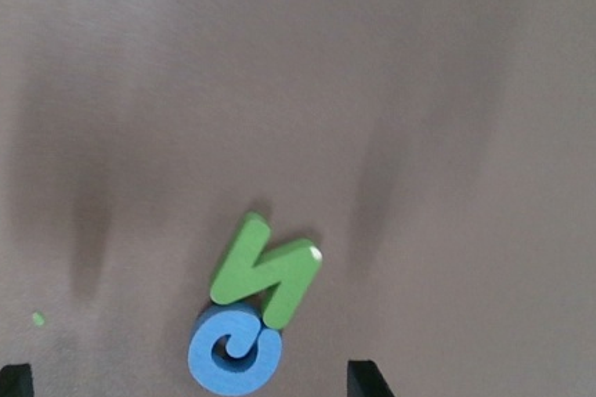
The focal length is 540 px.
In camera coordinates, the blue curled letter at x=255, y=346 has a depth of eighteen centimetres.
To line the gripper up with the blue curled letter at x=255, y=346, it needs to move two centimetres right.
